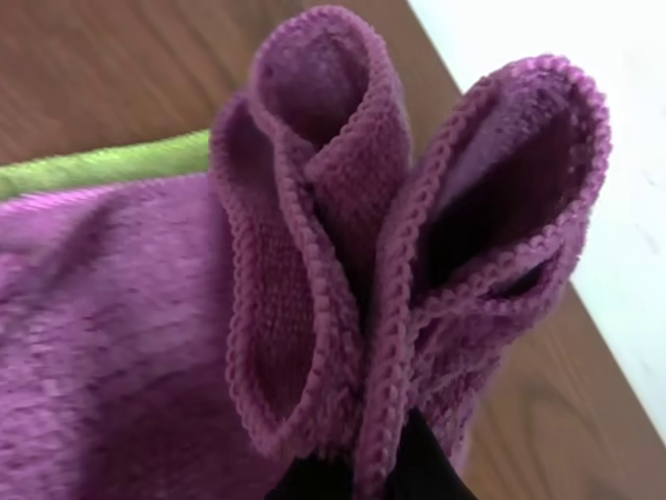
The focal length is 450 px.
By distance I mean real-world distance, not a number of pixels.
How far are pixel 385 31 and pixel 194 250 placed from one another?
17.8 cm

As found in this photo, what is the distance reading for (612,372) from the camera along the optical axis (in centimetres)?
35.8

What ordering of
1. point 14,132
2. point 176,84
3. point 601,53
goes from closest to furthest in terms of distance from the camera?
point 14,132 < point 176,84 < point 601,53

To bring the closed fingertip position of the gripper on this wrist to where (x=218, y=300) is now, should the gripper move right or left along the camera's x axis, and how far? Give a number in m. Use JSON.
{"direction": "left", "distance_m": 0.048}

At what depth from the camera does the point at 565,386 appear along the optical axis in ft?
1.047

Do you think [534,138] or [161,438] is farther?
[161,438]

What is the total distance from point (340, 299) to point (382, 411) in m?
0.019

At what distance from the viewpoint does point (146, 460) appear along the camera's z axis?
15.3 centimetres

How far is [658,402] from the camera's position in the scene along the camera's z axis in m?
0.384

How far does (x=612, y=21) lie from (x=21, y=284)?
310mm

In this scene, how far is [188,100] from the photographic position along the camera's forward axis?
0.193 metres

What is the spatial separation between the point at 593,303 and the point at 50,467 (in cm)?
37.1

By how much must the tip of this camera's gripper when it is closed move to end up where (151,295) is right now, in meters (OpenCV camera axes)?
(-0.069, -0.018, 0.066)

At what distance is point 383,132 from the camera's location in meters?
0.081

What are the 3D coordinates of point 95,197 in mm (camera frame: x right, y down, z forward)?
(-79, -17, 156)

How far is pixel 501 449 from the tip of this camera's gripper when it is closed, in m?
0.226

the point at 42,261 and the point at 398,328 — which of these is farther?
the point at 42,261

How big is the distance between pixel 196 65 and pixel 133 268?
0.094 metres

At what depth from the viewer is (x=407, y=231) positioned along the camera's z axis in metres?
0.072

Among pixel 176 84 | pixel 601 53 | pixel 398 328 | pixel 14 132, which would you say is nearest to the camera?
pixel 398 328

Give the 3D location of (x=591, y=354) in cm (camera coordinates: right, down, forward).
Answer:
(20.7, 8.4, 34.4)

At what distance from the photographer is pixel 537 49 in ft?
0.897

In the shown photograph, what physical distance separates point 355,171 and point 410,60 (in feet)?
0.720

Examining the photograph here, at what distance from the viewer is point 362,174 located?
8.1 cm

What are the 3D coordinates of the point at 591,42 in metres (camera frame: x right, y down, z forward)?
(0.155, -0.125, 0.258)

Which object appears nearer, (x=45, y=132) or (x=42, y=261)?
(x=42, y=261)

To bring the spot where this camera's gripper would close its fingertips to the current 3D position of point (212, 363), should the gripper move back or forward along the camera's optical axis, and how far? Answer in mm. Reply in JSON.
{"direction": "forward", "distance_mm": 72}
